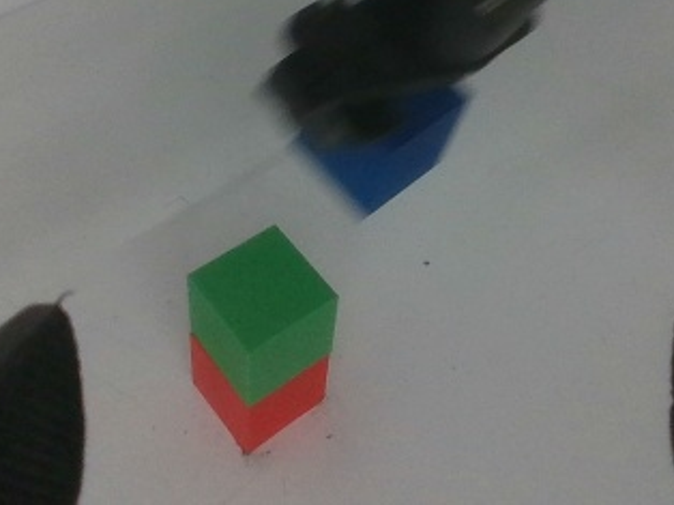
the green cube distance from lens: 43 cm
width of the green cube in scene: 6 cm
